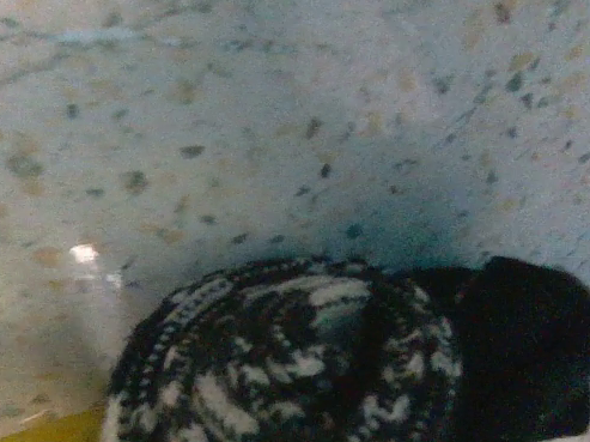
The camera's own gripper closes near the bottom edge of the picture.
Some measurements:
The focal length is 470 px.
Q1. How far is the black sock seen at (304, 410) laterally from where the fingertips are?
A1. 0.5 cm to the right.

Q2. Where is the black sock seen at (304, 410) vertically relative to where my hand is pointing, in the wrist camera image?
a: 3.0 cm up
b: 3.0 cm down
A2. a

